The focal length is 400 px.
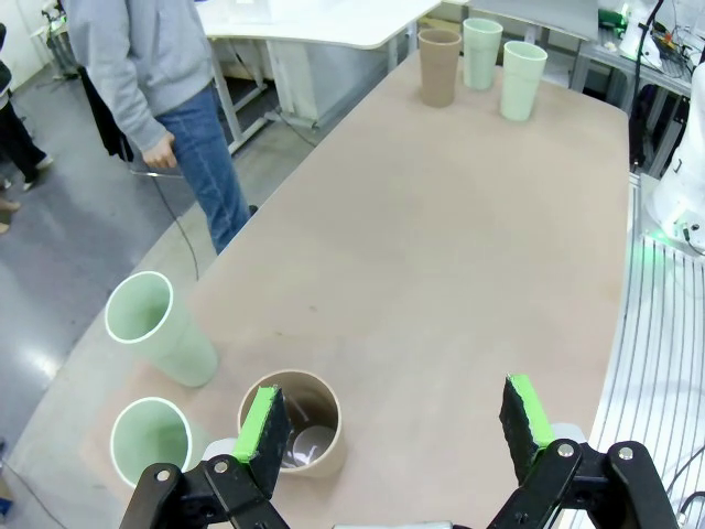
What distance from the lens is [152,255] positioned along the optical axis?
1.82 meters

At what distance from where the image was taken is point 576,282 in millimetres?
537

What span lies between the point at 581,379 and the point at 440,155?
18.20 inches

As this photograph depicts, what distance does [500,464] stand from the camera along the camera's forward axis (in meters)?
0.41

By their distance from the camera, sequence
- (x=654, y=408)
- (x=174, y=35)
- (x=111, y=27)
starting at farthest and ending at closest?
(x=174, y=35), (x=111, y=27), (x=654, y=408)

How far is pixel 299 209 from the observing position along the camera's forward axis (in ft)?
2.16

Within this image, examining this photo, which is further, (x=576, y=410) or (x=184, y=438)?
(x=576, y=410)

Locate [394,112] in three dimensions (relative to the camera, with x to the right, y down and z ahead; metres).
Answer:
(0.088, -0.338, 0.806)

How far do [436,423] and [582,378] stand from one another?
8.12 inches

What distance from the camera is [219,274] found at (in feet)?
1.95

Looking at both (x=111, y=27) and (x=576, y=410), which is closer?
(x=576, y=410)

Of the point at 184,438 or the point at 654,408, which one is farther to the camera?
the point at 654,408

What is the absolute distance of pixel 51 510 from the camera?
43.48 inches

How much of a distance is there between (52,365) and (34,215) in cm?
130.5

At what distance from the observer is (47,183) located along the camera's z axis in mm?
2322

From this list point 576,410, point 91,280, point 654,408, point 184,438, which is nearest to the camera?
point 184,438

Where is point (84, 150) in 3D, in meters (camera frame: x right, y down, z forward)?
(-2.070, -0.930, 2.487)

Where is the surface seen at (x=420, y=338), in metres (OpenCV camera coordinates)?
(0.087, 0.088, 0.511)

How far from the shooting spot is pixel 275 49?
6.442ft

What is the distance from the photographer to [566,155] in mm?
701

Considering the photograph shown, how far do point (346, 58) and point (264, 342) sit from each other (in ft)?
7.28

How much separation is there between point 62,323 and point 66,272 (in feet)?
1.10

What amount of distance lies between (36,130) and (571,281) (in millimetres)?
4449
